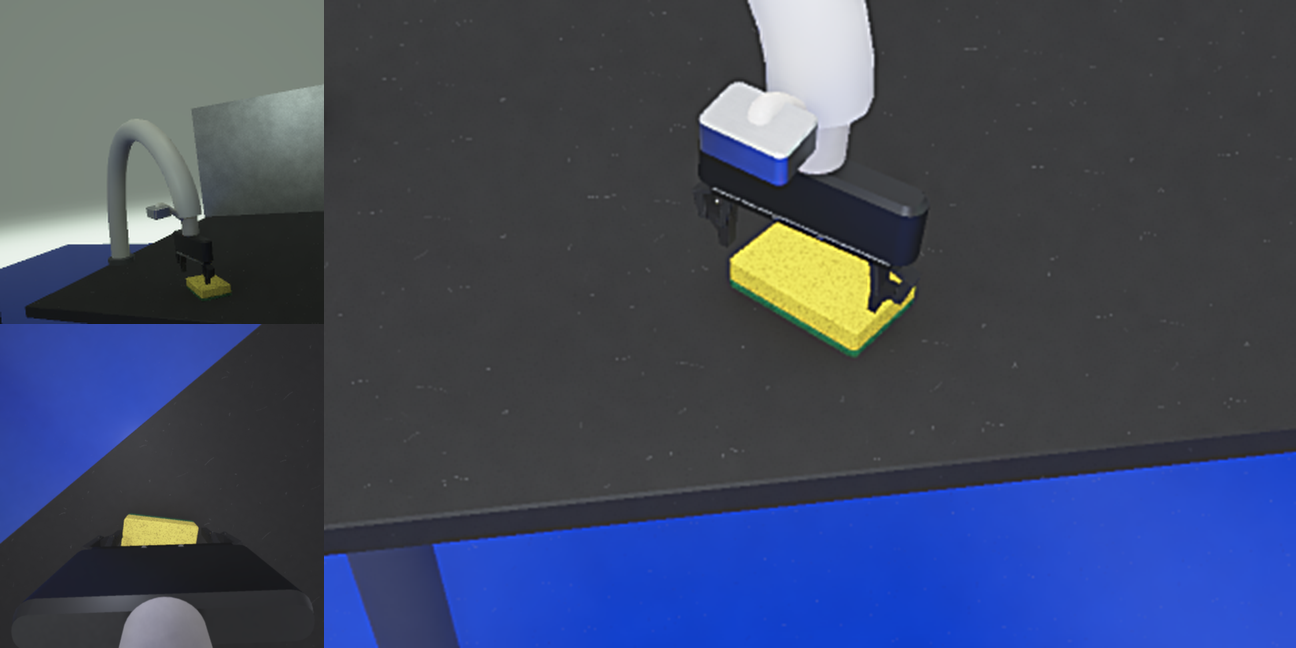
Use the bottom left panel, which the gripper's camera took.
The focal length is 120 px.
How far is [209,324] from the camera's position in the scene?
1.046m

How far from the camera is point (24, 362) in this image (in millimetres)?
992

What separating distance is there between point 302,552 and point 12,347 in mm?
2109

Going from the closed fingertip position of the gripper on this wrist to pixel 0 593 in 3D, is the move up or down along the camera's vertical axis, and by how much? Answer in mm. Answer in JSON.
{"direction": "down", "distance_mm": 115}

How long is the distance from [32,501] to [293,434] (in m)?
1.676

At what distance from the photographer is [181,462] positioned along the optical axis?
0.196m

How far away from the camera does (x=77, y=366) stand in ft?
3.332

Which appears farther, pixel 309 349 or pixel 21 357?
pixel 21 357

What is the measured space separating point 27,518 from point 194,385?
1.640 meters

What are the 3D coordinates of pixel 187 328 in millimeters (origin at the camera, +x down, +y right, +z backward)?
(-1386, 221, -1039)

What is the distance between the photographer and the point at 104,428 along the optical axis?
3.492 ft

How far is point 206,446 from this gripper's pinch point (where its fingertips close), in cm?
15.3

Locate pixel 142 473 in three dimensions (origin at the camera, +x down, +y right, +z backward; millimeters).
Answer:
(-20, -33, -194)

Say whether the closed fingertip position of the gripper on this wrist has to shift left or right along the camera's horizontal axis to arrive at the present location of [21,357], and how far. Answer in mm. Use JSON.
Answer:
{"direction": "left", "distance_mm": 1174}

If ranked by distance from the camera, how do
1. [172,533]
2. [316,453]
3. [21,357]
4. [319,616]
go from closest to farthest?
1. [172,533]
2. [316,453]
3. [319,616]
4. [21,357]

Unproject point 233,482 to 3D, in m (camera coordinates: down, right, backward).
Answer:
(-0.005, 0.123, -0.203)

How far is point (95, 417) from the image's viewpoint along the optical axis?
1.053 m

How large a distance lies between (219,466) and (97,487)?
0.206 metres

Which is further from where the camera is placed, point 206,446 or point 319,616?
point 319,616

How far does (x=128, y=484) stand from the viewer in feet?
0.636

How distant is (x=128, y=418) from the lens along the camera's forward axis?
1068 millimetres

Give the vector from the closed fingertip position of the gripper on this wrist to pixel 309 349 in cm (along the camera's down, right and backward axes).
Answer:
(-28.7, 24.1, -3.2)

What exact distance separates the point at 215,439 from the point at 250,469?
0.081 meters

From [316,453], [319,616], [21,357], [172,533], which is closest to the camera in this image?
[172,533]

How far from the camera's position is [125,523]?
0.172 metres

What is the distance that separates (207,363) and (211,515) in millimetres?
1483

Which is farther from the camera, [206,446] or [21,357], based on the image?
[21,357]
